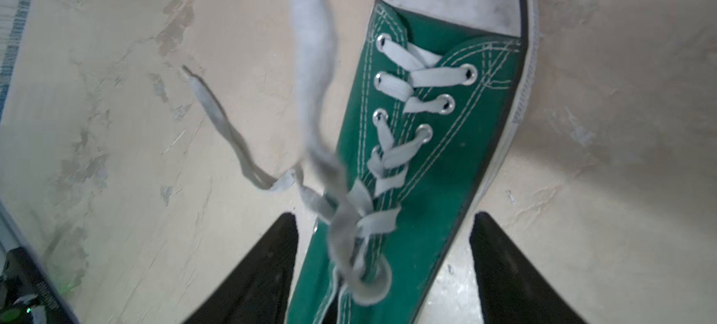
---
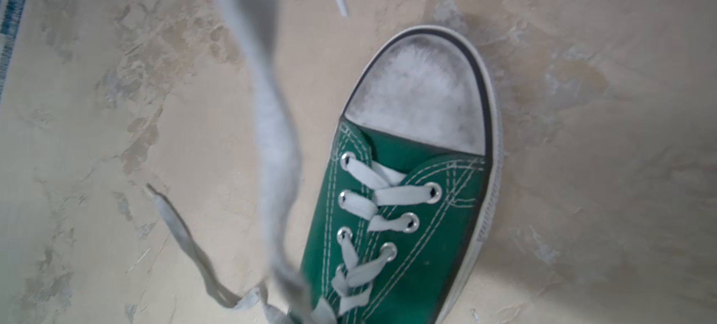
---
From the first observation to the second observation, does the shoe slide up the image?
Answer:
no
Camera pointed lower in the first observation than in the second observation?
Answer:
yes
